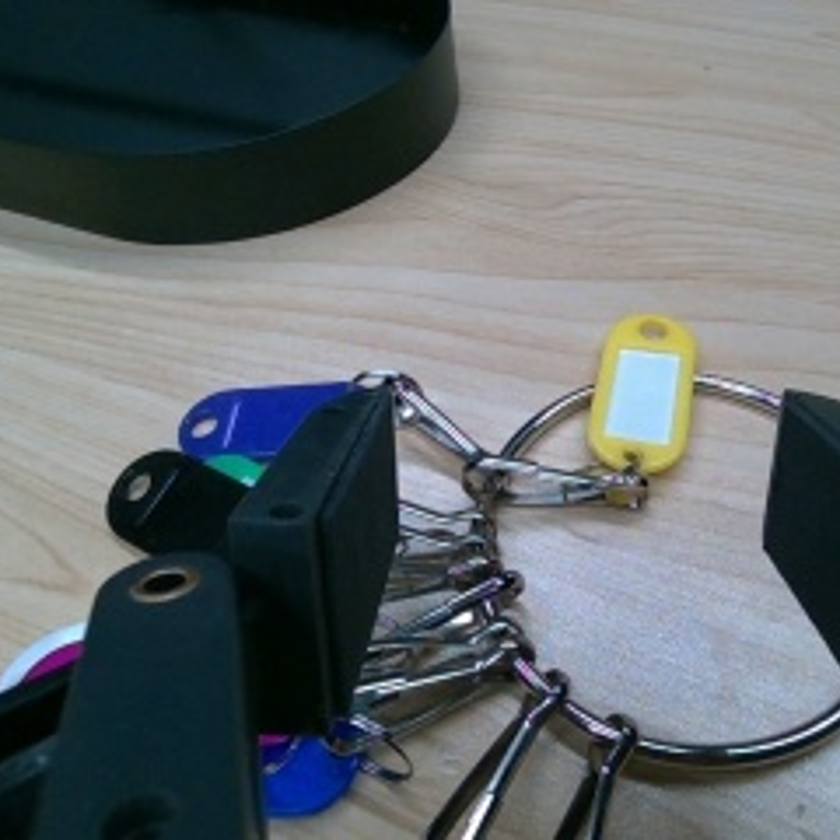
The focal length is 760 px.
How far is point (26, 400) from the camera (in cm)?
18.8
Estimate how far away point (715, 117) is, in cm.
25.8
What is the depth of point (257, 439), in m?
0.17
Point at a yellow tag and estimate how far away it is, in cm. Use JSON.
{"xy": [649, 365], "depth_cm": 17.6}
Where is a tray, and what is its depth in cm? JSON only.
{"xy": [148, 120], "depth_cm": 27.0}
